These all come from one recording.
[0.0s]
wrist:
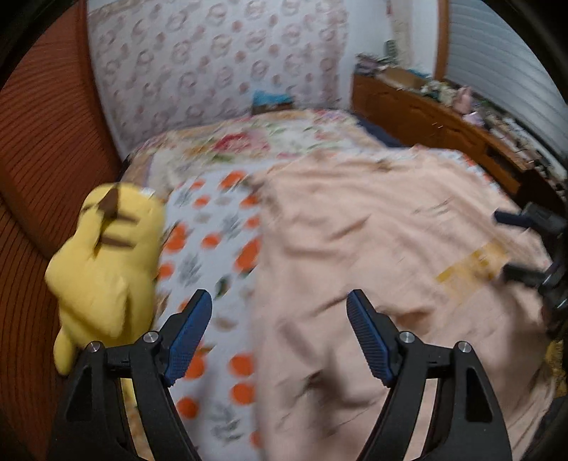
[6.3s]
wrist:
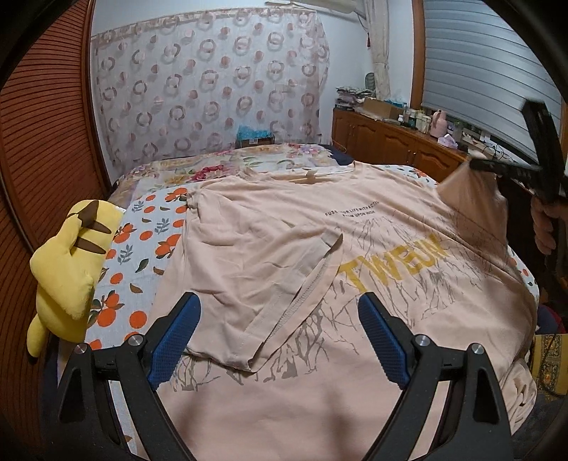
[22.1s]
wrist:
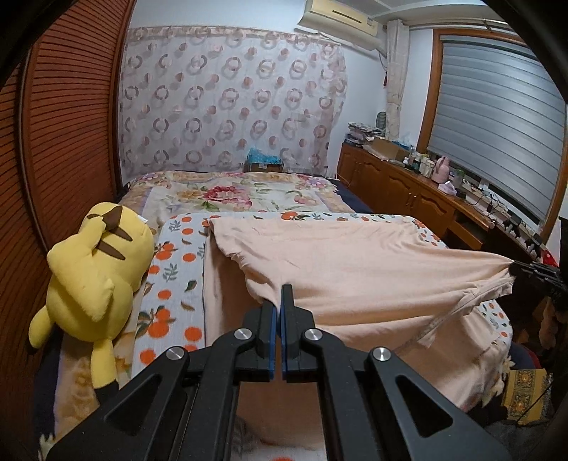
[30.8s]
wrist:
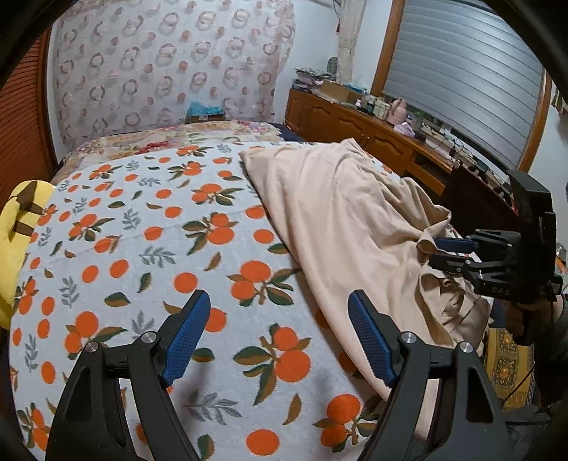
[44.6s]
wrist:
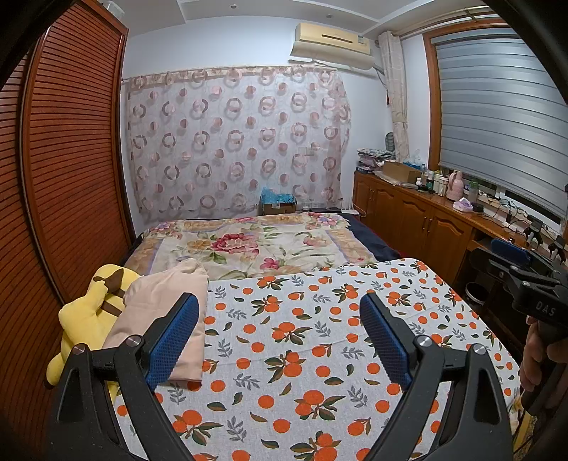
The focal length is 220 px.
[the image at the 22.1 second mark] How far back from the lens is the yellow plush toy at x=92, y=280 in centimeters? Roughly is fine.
31

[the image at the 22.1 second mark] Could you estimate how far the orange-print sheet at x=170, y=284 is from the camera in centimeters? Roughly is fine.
27

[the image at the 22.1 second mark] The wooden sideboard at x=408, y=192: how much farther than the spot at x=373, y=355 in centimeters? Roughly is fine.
142

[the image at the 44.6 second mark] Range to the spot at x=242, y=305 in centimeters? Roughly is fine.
40

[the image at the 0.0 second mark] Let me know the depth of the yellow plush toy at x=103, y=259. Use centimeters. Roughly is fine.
31

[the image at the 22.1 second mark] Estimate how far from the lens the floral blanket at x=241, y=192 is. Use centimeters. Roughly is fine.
121

